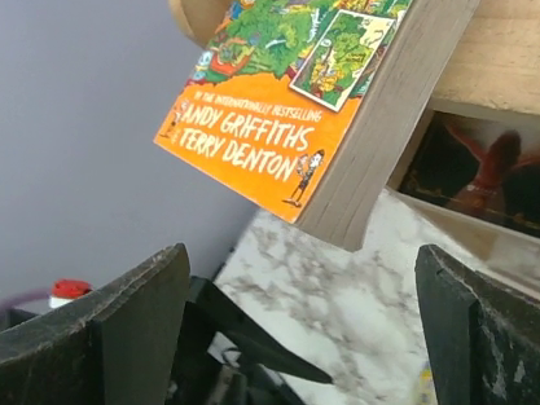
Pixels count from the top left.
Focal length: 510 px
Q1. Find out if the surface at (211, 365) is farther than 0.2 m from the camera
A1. yes

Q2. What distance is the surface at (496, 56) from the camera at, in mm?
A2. The surface at (496, 56) sits about 175 mm away.

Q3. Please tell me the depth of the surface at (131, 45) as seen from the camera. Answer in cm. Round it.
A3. About 69 cm.

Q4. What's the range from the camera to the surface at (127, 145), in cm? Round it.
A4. The depth is 74 cm.

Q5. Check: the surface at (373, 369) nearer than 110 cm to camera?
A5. yes

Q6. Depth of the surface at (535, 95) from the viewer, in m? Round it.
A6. 0.16 m from the camera.

